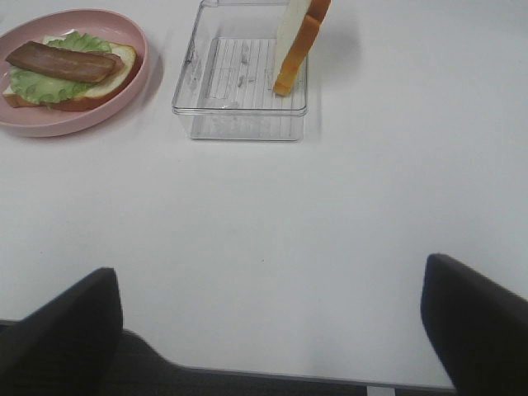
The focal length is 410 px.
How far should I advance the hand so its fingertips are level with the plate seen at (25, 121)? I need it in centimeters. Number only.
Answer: 35
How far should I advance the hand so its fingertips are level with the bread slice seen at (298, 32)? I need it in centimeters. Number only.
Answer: 31
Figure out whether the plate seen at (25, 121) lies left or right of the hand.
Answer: left
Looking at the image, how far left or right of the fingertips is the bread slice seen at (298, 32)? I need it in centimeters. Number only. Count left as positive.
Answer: -4
